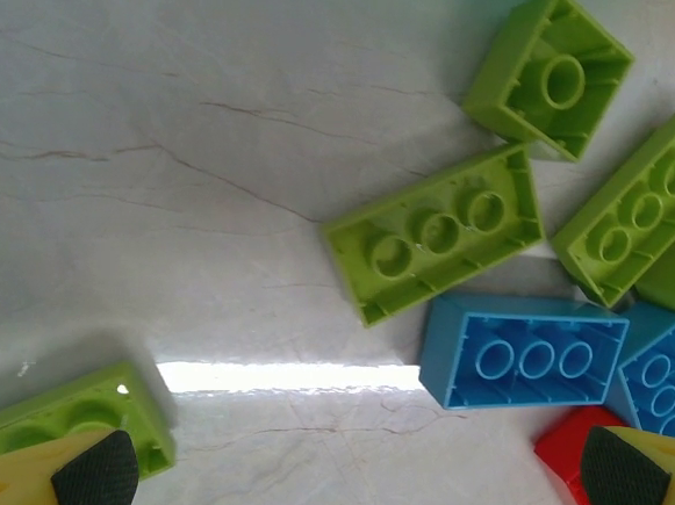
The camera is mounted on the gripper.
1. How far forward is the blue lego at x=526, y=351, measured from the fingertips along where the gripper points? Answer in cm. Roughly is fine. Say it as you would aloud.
Five centimetres
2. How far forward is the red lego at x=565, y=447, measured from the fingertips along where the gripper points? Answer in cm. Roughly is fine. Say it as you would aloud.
Six centimetres
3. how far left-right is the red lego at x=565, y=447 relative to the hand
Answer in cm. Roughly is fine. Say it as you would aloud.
Right: eight centimetres
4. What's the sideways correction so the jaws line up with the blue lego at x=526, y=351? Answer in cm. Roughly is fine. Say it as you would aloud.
Right: five centimetres
